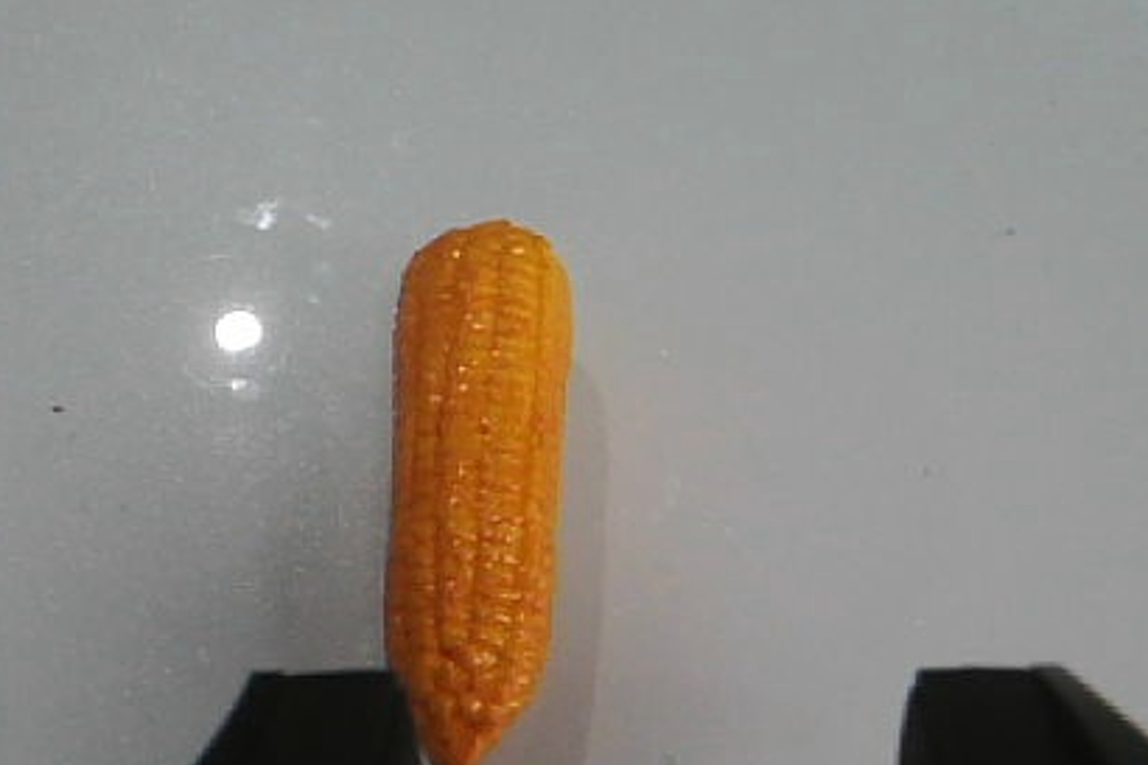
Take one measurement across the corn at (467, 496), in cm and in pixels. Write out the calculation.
Physical span ≈ 3.9 cm
Opposite edges: (393, 494), (558, 500)
Span in the image = √((558 − 393)² + (500 − 494)²) = 165 px
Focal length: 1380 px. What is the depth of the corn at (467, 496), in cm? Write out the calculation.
Distance = focal length × physical span ÷ span in the image = 1380 × 3.9 ÷ 165 = 32.6 cm
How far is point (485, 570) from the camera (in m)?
0.31
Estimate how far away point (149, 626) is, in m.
0.34
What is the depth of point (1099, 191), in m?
0.42
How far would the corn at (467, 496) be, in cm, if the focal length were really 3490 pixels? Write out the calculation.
Distance = focal length × physical span ÷ span in the image = 3490 × 3.9 ÷ 165 = 82.5 cm
